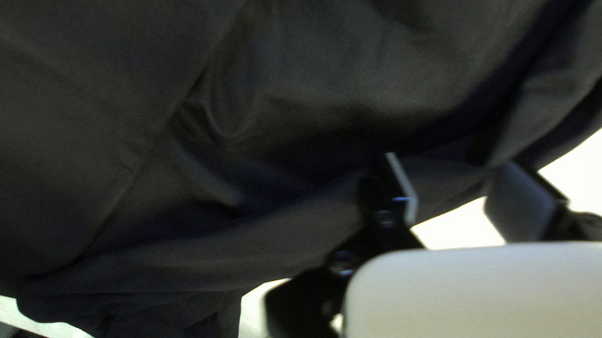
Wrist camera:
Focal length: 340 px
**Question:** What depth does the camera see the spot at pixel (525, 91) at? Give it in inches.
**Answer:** 5.8

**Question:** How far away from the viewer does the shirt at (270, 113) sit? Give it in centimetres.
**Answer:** 15.7

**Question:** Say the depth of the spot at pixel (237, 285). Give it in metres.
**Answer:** 0.220

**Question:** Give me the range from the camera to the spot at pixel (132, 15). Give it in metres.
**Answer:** 0.140

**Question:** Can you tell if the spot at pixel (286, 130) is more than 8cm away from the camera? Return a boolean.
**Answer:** True

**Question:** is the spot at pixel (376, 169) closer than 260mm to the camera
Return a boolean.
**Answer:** True

